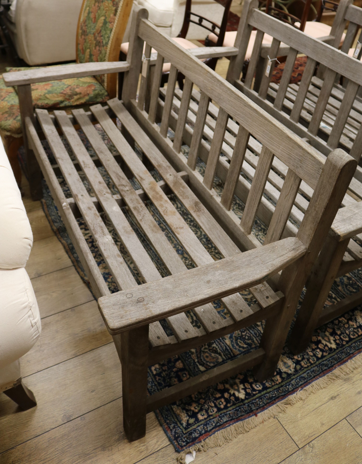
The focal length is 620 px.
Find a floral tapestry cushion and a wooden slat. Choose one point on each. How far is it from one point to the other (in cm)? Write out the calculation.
Floral tapestry cushion: pixel (66, 91), depth ≈ 270.2 cm
Wooden slat: pixel (140, 216), depth ≈ 218.2 cm
Gap in the image plane ≈ 66.1 cm
Depth gap = 270.2 - 218.2 = 52.0 cm
Straight-line distance = √(gap in the image plane² + depth gap²) = √(66.1² + 52.0²) = 84.1 cm
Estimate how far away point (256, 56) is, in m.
2.73
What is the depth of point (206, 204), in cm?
224.0
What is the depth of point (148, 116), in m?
2.55
